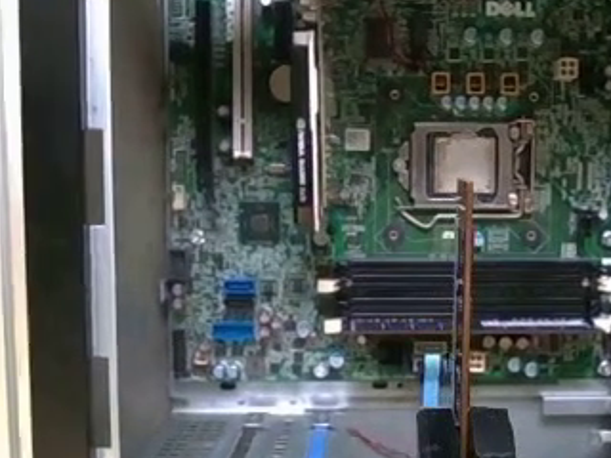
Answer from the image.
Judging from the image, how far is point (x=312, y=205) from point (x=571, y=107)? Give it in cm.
About 15.8 centimetres.
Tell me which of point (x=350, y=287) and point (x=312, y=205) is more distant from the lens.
Point (x=350, y=287).
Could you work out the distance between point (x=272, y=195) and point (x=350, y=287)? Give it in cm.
About 6.4 centimetres.
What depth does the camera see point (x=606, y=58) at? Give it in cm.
About 38.9 centimetres.
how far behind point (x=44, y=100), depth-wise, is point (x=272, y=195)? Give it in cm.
About 15.3 centimetres.
